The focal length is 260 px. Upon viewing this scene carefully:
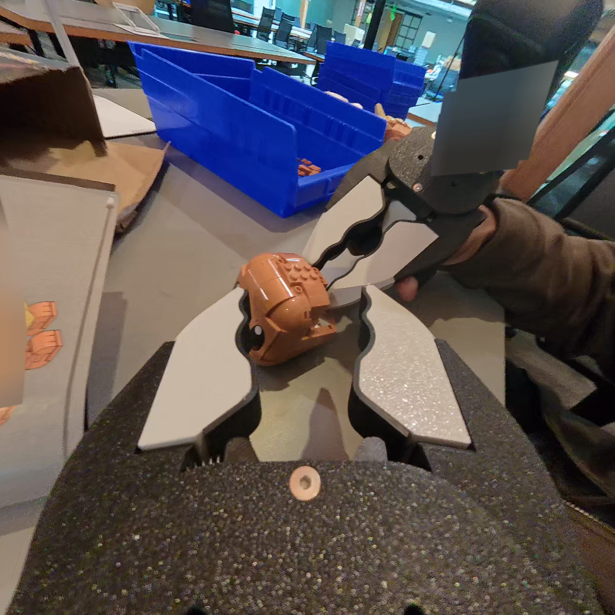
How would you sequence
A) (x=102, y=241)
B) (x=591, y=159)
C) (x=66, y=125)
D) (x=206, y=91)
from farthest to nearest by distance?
(x=591, y=159), (x=66, y=125), (x=206, y=91), (x=102, y=241)

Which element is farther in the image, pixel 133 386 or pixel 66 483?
pixel 133 386

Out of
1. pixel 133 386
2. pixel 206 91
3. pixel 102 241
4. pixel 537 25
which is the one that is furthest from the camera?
pixel 206 91

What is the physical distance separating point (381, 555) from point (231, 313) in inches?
3.35

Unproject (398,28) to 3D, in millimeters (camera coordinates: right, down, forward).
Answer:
(1705, -5241, 4844)

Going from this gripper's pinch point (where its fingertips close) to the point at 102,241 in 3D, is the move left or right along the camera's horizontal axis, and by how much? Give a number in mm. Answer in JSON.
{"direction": "left", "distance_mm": 105}

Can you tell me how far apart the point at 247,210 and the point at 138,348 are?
212mm

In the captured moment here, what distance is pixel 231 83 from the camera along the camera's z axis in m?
0.440

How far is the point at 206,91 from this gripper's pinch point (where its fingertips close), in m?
0.292

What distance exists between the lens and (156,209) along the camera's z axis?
28.0 cm

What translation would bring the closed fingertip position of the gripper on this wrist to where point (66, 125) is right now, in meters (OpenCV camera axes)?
(-0.291, -0.210, 0.168)

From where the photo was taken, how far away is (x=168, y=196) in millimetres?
299

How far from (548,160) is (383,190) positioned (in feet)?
5.705

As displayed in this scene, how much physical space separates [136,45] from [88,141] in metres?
0.136

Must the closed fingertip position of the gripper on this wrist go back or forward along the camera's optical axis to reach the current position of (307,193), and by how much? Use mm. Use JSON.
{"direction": "forward", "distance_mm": 157}

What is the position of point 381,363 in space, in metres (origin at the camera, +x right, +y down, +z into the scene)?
(0.023, 0.018, 0.082)

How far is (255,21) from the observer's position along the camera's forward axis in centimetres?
419.2

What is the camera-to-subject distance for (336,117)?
40.9 cm

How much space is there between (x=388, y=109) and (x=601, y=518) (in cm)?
104.2

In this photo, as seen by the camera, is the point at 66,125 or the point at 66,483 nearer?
the point at 66,483

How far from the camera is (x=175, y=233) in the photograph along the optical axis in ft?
0.855

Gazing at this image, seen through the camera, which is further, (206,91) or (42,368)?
(206,91)

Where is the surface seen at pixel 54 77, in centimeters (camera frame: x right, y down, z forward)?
(-27.1, -24.6, 27.6)

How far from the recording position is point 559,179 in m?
1.304

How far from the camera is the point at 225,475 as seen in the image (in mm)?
51

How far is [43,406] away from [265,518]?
0.102 meters

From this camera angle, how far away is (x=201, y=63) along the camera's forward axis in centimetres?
39.1
